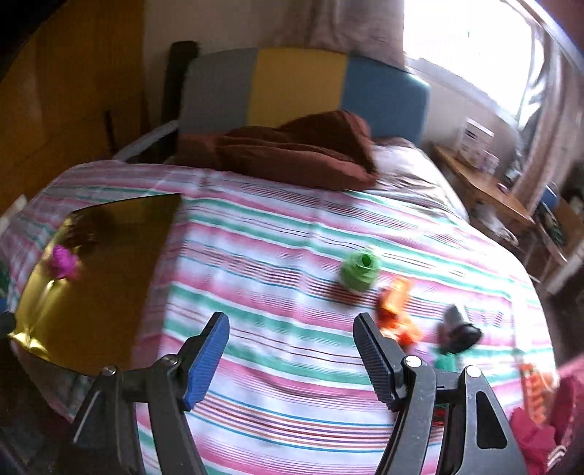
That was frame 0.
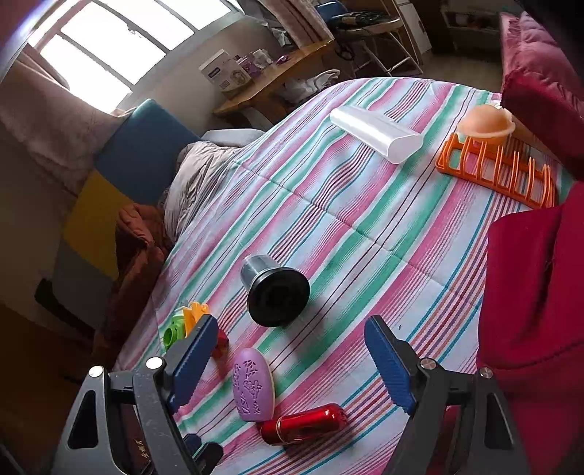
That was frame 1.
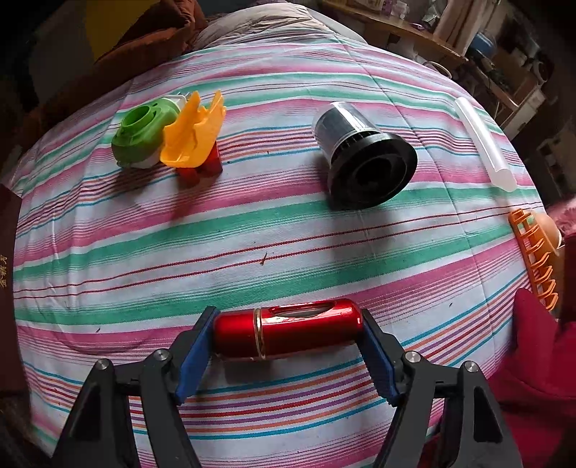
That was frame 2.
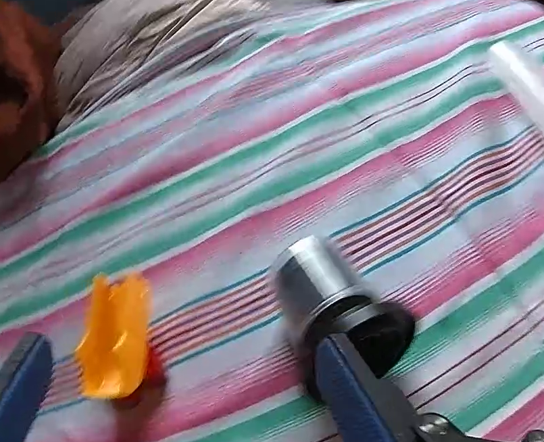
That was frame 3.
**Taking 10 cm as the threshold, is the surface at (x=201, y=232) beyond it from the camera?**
yes

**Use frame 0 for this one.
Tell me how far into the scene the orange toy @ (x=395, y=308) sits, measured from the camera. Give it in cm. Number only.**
24.6

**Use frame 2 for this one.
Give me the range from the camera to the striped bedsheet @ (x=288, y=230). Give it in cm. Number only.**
13.5

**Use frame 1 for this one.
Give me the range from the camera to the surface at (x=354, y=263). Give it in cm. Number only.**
19.8

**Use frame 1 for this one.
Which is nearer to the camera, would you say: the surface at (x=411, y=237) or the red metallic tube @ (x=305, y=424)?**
red metallic tube @ (x=305, y=424)

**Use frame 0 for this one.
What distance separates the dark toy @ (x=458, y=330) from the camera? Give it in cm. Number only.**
21.5

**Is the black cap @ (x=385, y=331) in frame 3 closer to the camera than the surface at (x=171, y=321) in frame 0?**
yes

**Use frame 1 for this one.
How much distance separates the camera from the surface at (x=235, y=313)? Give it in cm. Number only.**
26.0

